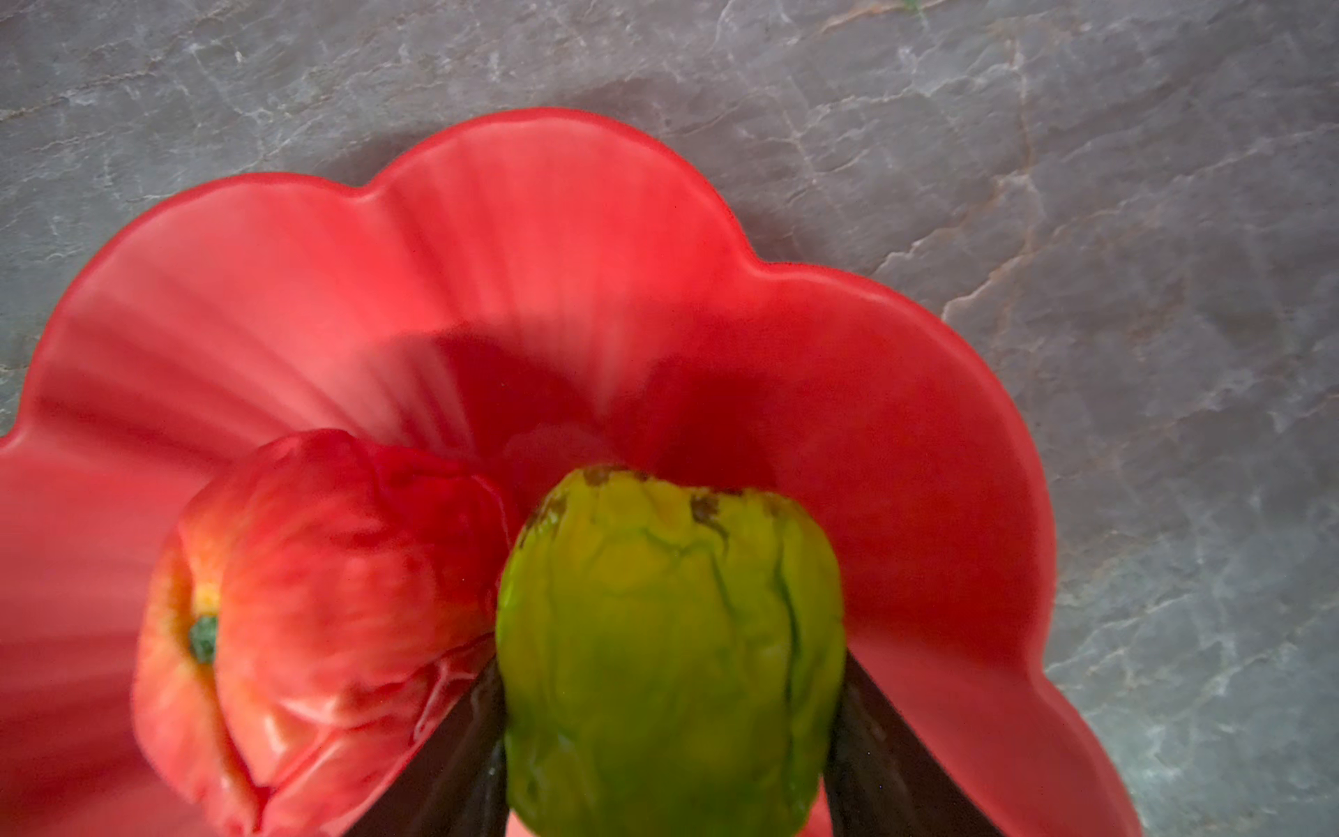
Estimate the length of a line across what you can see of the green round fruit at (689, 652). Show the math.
True size ≈ 5.7 cm
Edges: (497, 652), (846, 652)
Size in pixels = 846 - 497 = 349 px
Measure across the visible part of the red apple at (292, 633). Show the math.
True size ≈ 5.6 cm
Edges: (147, 606), (481, 670)
Size in pixels = √((481 - 147)² + (670 - 606)²) = 340 px
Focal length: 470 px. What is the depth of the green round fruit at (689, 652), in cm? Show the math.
Depth = focal length × true size / size in pixels = 470 × 5.7 / 349 = 7.7 cm
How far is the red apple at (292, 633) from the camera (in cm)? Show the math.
Depth = focal length × true size / size in pixels = 470 × 5.6 / 340 = 7.7 cm
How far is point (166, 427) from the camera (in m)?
0.12
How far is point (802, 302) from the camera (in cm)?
9.7
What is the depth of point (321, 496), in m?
0.08
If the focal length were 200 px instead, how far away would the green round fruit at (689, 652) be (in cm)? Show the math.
Depth = focal length × true size / size in pixels = 200 × 5.7 / 349 = 3.3 cm
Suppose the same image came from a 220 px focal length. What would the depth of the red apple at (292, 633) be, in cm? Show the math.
Depth = focal length × true size / size in pixels = 220 × 5.6 / 340 = 3.6 cm
